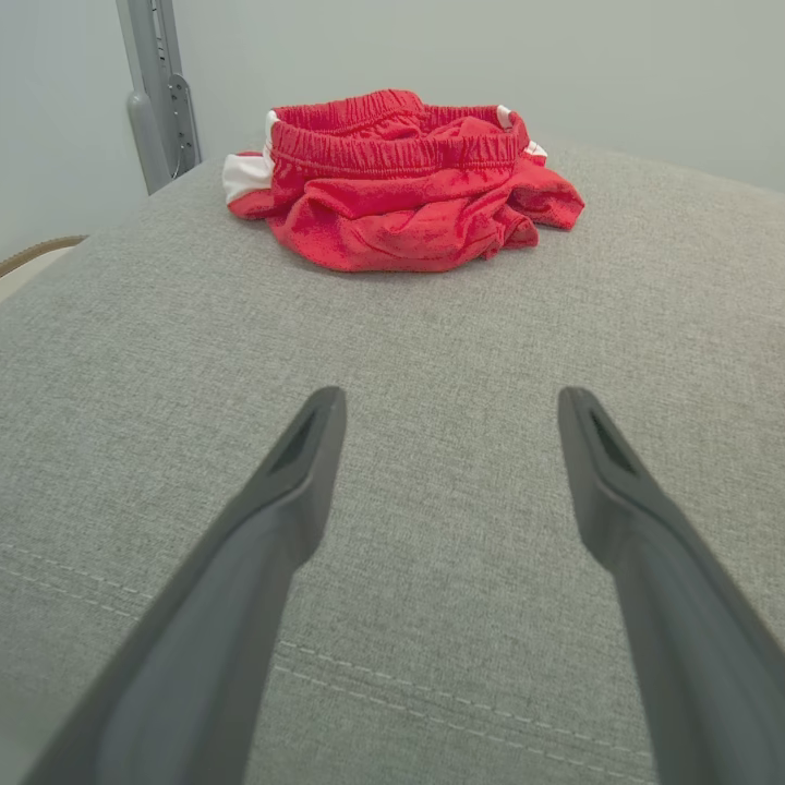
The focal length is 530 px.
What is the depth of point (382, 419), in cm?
22.3
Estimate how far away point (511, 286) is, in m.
0.287
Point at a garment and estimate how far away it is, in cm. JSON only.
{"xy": [394, 183], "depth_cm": 27.3}
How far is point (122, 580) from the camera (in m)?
0.186
